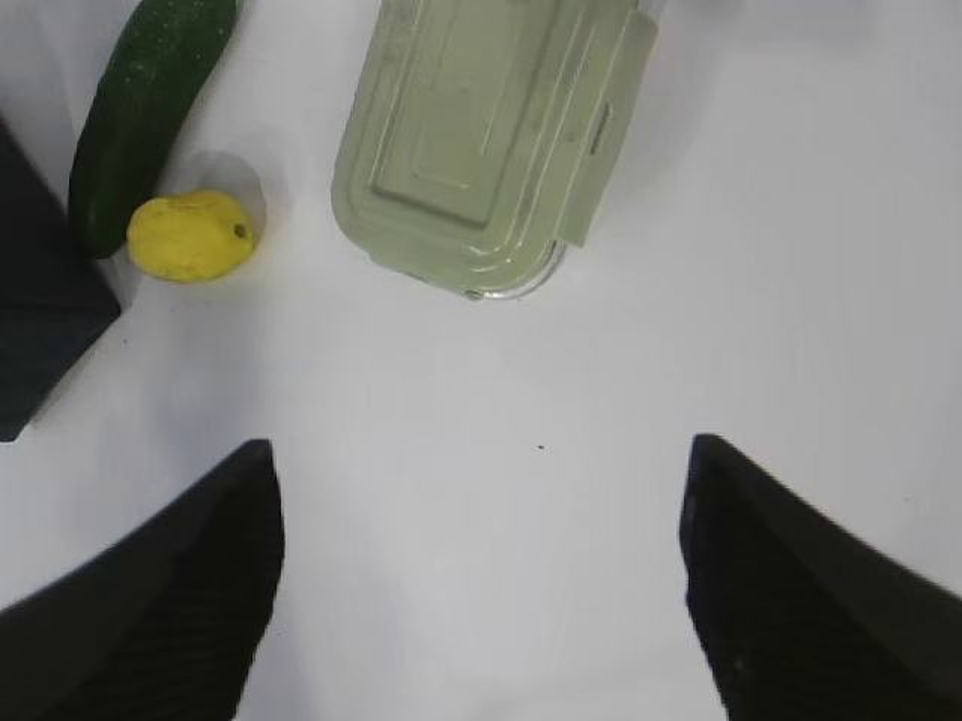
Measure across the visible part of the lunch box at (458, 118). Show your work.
Real span ≈ 10.6 cm
Edges: (358, 89), (615, 164)
Span in the image = √((615 - 358)² + (164 - 89)²) = 268 px
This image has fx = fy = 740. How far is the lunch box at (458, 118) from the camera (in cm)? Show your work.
Distance = focal length × real span / span in the image = 740 × 10.6 / 268 = 29.3 cm
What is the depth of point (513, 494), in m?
0.331
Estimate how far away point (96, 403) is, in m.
0.441
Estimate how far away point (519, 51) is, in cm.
26.4
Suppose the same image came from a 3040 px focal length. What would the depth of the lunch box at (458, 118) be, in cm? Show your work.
Distance = focal length × real span / span in the image = 3040 × 10.6 / 268 = 120.2 cm
